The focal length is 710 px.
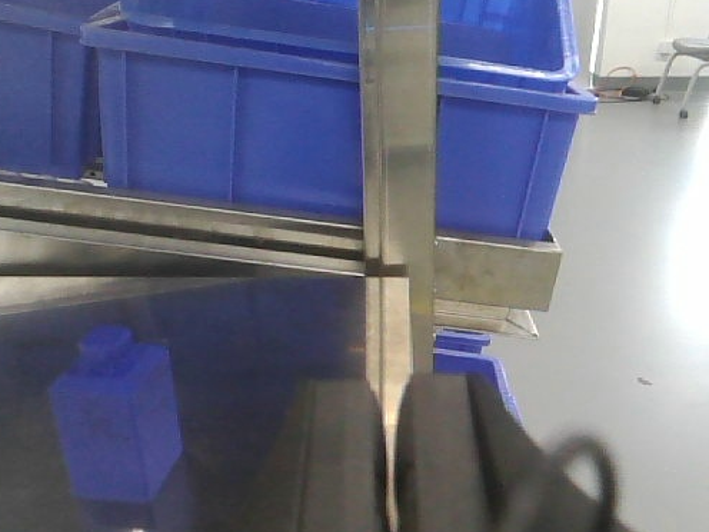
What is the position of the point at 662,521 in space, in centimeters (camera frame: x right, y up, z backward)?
(57.4, -47.5, -131.5)

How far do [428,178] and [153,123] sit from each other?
0.267 m

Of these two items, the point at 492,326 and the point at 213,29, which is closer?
the point at 213,29

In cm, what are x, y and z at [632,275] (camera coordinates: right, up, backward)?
(88.3, -3.0, -220.2)

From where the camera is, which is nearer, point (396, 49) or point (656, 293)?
point (396, 49)

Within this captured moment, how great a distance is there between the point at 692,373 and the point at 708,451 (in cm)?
29.0

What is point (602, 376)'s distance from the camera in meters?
1.726

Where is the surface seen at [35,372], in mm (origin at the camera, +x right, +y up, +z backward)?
(-221, -73, -506)

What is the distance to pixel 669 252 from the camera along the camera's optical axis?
233.7 cm

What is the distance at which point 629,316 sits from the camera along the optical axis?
1.974m

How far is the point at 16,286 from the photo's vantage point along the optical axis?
62.5 centimetres

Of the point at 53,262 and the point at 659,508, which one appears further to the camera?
the point at 659,508

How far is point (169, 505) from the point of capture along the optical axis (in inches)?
15.28

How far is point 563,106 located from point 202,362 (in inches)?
15.19

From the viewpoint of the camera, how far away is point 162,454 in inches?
15.61

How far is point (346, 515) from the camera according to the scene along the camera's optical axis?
83 millimetres

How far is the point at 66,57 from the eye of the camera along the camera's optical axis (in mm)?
699

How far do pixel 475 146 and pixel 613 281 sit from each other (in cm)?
167.1

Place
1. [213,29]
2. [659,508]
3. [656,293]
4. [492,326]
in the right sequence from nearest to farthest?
[213,29]
[492,326]
[659,508]
[656,293]

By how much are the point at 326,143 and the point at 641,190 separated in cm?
253.2

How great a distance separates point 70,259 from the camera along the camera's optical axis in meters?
0.658

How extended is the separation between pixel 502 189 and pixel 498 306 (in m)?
0.118

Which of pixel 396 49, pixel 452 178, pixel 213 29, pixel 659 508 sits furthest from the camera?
pixel 659 508
